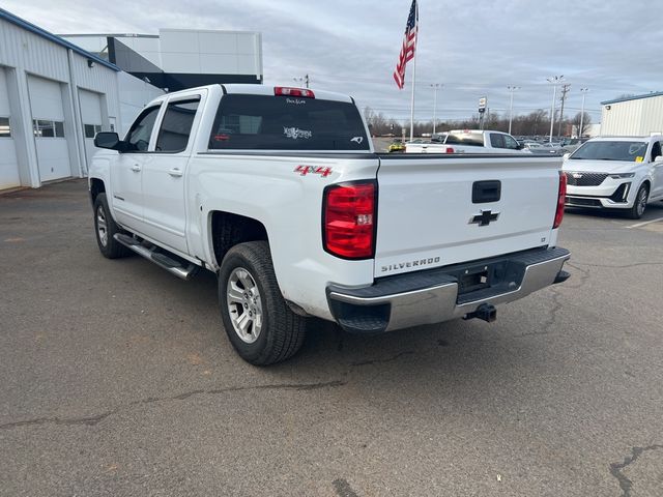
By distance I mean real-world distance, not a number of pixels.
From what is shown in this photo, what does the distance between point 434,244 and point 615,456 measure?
4.86 ft

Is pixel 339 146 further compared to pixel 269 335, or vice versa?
pixel 339 146

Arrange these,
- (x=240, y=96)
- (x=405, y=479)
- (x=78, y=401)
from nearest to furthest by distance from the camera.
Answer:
1. (x=405, y=479)
2. (x=78, y=401)
3. (x=240, y=96)

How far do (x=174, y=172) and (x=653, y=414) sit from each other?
3.86 m

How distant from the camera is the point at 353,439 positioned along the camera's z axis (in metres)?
2.81

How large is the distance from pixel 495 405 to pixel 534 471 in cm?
64

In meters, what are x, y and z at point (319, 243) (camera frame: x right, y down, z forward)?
(-0.07, -0.03, 2.81)

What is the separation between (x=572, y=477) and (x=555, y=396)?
846mm

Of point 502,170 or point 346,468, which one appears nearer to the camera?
point 346,468

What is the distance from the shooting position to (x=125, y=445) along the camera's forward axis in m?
2.71

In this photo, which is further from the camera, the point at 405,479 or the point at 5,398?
the point at 5,398

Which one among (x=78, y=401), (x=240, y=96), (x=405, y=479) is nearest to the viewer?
(x=405, y=479)

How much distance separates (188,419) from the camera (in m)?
2.96

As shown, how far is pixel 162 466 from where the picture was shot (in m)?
2.55

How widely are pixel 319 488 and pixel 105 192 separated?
5.29 metres

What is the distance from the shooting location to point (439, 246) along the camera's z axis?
3076 millimetres

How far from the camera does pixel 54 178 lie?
1702 centimetres

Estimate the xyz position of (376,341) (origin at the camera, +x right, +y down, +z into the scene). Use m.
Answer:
(0.37, 0.76, 4.12)

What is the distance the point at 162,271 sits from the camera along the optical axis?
612 centimetres

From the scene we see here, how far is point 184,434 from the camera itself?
2.82 m

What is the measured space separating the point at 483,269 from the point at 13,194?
566 inches

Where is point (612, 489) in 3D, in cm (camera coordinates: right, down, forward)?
(136, 116, 244)

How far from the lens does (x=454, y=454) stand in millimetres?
2693
